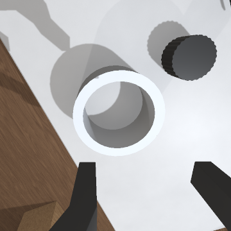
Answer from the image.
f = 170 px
**Question:** Could you estimate how far the cap @ 189,57 is from the camera? No need to be exact. Spell it out.
**Answer:** Seven inches

**Question:** What depth would a depth sensor at the camera report for the spot at pixel 131,42? No need to be exact. Spell it out.
**Answer:** Eight inches

**Question:** is the spot at pixel 58,116 more distant from the lens than the spot at pixel 59,148
True or false?
**Answer:** False

**Question:** How far does the spot at pixel 40,146 lie from the point of view of this shot? No need to be exact. Spell it out.
**Answer:** Forty-one inches

**Question:** Need the farther of the spot at pixel 100,76 and the spot at pixel 5,95 from the camera.
**Answer:** The spot at pixel 5,95

**Question:** I'm wondering how far the spot at pixel 5,95 is from the cap @ 189,57. No need to be exact. Spell it out.
**Answer:** Thirty-nine inches

**Question:** Give me the depth of the spot at pixel 38,104. No need to be exact. Spell it out.
**Answer:** Thirty-seven inches

